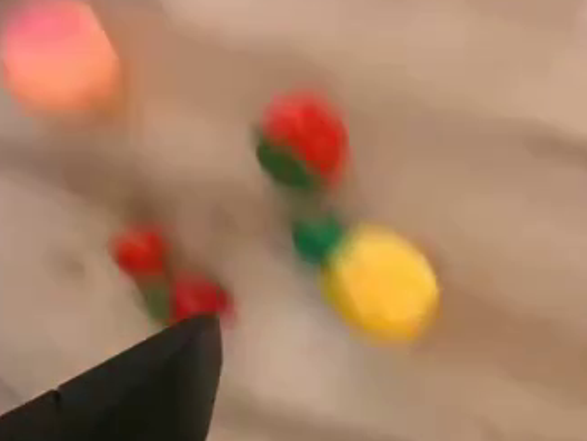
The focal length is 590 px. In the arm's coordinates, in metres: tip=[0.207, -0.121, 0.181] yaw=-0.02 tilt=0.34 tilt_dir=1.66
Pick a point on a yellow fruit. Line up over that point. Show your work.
Yellow fruit: at (380, 283)
Where the gripper would land: (412, 271)
Offset right in the image ≈ -0.014 m
Offset up in the image ≈ -0.005 m
Image right, in the arm's axes = (cos(yaw), sin(yaw)) = (cos(-0.02), sin(-0.02)) = (1.000, -0.020)
Image up, in the arm's axes = (-sin(yaw), cos(yaw)) = (0.020, 1.000)
Move = offset right × image right + offset up × image up = -0.014 × (1.000, -0.020) + (-0.005) × (0.020, 1.000) = (-0.014, -0.005) m
Target = tip + move = (0.207, -0.121) + (-0.014, -0.005) = (0.193, -0.126) m
Length of the move = √((-0.014)² + (-0.005)²) = 0.015 m
Lined up before moving (within 0.02 m)? 0.015 < 0.02, so yes
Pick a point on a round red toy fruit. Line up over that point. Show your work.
Round red toy fruit: at (139, 245)
Where the gripper would land: (412, 271)
Offset right in the image ≈ -0.132 m
Offset up in the image ≈ 0.010 m
Image right, in the arm's axes = (cos(yaw), sin(yaw)) = (cos(-0.02), sin(-0.02)) = (1.000, -0.020)
Image up, in the arm's axes = (-sin(yaw), cos(yaw)) = (0.020, 1.000)
Move = offset right × image right + offset up × image up = -0.132 × (1.000, -0.020) + 0.010 × (0.020, 1.000) = (-0.132, 0.013) m
Target = tip + move = (0.207, -0.121) + (-0.132, 0.013) = (0.075, -0.108) m
Length of the move = √((-0.132)² + 0.013²) = 0.133 m
Lined up before moving (within 0.02 m)? 0.133 ≥ 0.02, so no
